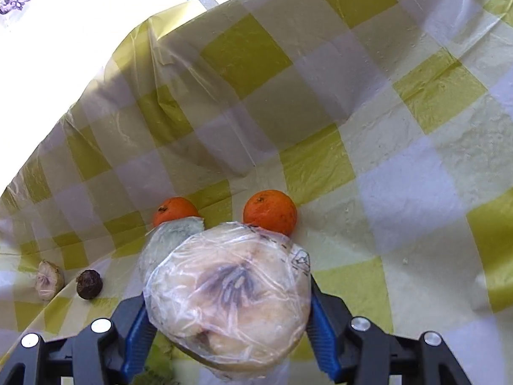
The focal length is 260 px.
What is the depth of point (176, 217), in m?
0.23
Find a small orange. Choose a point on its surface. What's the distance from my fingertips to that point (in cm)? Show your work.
Where the fingertips would meet: at (234, 282), depth ≈ 12.9 cm
Small orange: at (269, 209), depth ≈ 17.3 cm
Forward = object depth - fingertip depth = 17.3 - 12.9 = 4.4 cm
Right of the fingertips ≈ 2.4 cm
Down from the fingertips ≈ -3.7 cm
Straight-line distance = √(forward² + right² + down²) = √(4.4² + 2.4² + (-3.7)²) = 6.2 cm
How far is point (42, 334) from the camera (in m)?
0.26
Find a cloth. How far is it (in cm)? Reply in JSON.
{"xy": [401, 92], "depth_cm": 14.3}
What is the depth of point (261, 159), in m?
0.23
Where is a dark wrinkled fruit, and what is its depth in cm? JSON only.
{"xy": [90, 283], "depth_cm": 25.6}
